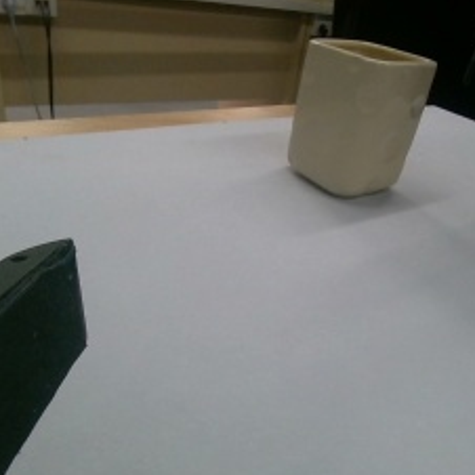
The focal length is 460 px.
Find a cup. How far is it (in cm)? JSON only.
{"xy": [364, 87], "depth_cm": 32.1}
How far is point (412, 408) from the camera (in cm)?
20.3
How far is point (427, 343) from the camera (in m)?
0.241
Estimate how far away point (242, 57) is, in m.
1.794
